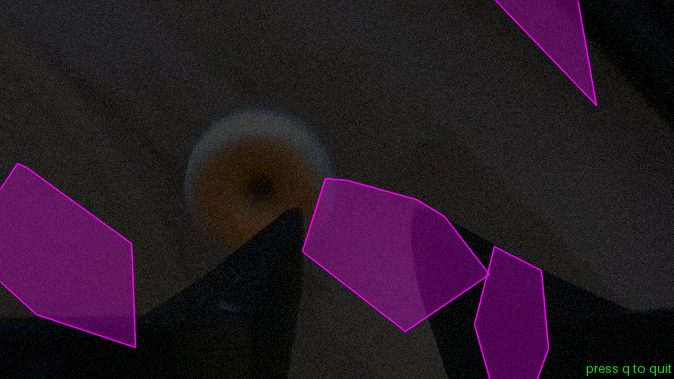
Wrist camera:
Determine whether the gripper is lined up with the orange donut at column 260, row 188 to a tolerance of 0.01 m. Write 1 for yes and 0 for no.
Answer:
0
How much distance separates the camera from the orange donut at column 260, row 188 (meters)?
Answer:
It's about 0.129 m away.
